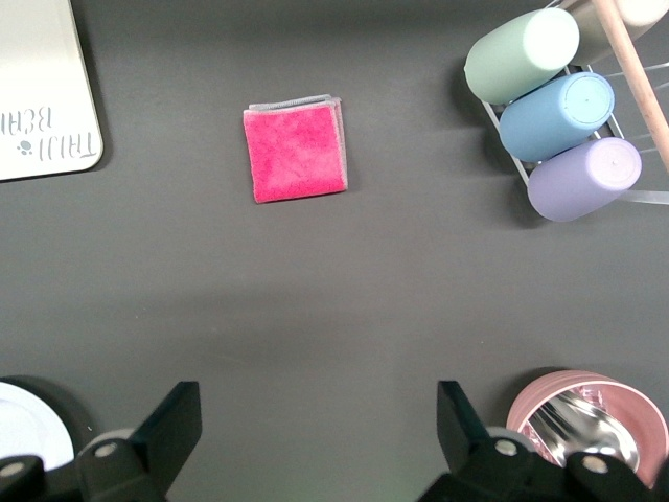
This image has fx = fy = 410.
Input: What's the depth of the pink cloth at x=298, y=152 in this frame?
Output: 0.512 m
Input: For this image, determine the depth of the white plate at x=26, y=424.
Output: 0.583 m
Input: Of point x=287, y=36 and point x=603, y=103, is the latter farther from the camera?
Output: No
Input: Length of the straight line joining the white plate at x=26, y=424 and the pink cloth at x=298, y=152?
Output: 0.555 m
